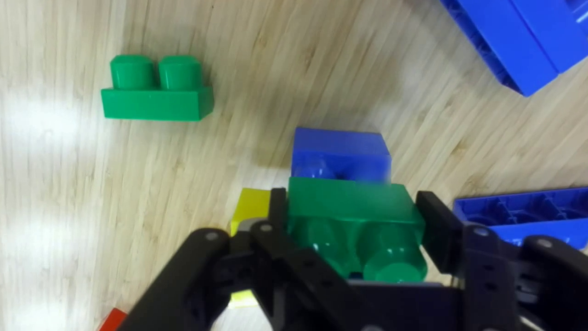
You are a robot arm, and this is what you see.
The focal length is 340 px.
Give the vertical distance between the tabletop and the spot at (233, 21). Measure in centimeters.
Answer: 0.0 centimeters
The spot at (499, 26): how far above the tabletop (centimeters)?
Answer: 3.3 centimeters
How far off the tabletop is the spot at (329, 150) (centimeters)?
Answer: 3.7 centimeters
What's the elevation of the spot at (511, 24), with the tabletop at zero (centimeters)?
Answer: 3.3 centimeters
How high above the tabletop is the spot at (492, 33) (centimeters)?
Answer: 3.3 centimeters
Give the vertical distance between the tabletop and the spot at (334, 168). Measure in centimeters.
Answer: 4.2 centimeters
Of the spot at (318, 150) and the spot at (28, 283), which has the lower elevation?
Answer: The spot at (28, 283)
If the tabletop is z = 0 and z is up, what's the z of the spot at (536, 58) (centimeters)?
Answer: 3.5 centimeters
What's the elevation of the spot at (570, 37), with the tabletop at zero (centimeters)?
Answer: 3.4 centimeters
